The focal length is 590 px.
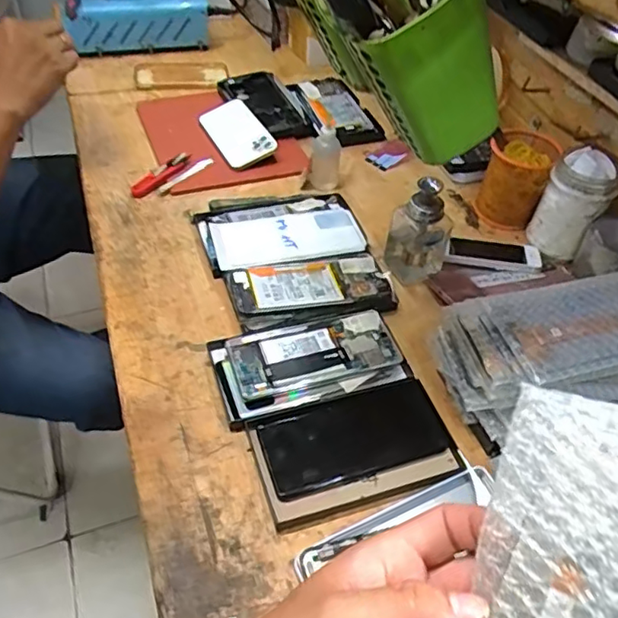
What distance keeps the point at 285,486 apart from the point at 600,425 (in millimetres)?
298

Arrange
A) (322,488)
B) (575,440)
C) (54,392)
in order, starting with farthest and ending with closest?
(54,392)
(322,488)
(575,440)

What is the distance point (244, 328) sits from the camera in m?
0.584

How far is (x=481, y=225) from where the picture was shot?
0.750 metres

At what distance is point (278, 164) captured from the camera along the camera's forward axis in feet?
2.601

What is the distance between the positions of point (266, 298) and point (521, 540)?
39.3 cm

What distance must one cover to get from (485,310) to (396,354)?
0.108 meters

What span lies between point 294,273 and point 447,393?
203mm

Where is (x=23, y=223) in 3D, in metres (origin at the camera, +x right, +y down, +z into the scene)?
(-0.444, -0.133, 0.919)

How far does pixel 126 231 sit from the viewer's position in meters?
0.691

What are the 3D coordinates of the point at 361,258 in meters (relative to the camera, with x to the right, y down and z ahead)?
(0.059, -0.057, 0.654)

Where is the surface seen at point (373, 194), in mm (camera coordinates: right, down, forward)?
(86, -153, 779)

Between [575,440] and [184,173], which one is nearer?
[575,440]

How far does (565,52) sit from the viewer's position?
2.047ft

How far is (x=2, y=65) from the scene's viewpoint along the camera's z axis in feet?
2.082

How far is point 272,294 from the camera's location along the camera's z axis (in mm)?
603

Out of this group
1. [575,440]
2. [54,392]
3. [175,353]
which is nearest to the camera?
[575,440]

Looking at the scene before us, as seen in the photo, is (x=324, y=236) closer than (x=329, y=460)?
No

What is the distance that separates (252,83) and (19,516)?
892mm

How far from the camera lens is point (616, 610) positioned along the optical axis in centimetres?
22.0

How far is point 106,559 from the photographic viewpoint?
3.596 ft

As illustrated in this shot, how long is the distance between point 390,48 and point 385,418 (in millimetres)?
330
